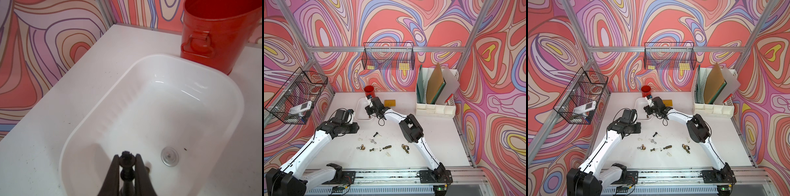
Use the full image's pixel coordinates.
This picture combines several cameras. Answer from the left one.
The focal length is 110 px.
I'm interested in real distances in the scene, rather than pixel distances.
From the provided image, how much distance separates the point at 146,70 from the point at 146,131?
11.8 centimetres

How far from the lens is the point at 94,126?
0.221 metres

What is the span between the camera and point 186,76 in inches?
7.69

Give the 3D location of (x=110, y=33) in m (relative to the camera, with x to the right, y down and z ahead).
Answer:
(-0.082, -0.237, 0.429)

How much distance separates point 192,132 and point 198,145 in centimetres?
1.9

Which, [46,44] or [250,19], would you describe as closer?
[250,19]

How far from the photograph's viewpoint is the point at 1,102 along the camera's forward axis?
34.7 centimetres

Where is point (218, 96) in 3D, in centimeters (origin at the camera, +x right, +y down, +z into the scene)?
(12.4, -0.2, 16.0)

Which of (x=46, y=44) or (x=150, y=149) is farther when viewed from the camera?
(x=46, y=44)

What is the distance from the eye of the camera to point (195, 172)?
161 millimetres

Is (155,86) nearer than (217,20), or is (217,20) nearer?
(217,20)

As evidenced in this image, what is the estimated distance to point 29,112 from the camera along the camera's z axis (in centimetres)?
35.6

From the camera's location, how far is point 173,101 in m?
0.218

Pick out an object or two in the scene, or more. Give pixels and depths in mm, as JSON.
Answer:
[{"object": "silver disc", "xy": [170, 156], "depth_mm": 177}]

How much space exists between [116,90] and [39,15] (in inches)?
14.17

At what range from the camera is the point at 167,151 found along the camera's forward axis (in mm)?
180

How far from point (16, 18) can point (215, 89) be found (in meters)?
0.508

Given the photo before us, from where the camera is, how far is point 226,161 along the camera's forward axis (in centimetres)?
15.7
